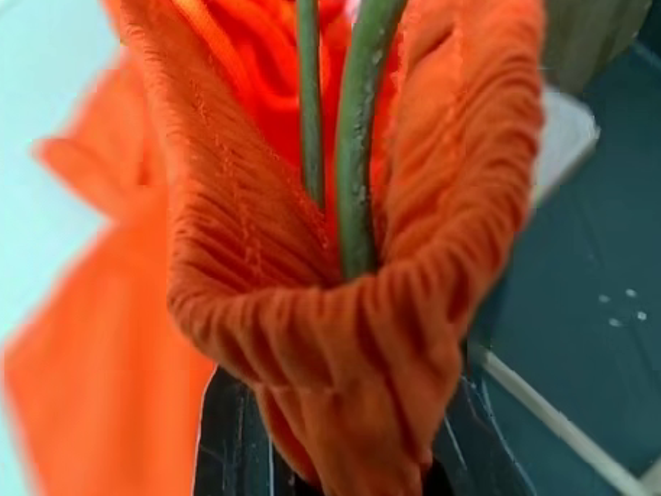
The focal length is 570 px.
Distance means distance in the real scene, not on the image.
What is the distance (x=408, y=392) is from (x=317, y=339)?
0.041ft

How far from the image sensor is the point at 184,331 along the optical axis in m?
0.063

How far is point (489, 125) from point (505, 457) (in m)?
0.039

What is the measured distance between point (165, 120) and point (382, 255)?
0.117 ft

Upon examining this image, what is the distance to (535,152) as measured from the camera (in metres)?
0.069

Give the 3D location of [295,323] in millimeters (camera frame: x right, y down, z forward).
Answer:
(-4, 8, 60)

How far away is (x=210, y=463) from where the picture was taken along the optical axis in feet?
0.210

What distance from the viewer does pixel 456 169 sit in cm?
6.6

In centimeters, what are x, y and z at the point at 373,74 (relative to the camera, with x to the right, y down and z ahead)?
(0.5, -2.2, 7.3)

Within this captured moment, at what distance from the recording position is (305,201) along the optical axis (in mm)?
81

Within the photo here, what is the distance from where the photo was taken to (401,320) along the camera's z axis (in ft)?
0.201

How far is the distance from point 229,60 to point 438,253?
0.250 feet

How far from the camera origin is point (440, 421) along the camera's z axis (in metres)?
0.070

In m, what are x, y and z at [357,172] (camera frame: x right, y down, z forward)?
(0.003, -0.010, 0.073)

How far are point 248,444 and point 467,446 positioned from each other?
26 millimetres

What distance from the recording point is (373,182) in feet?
0.245

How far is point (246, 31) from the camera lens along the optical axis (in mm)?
123
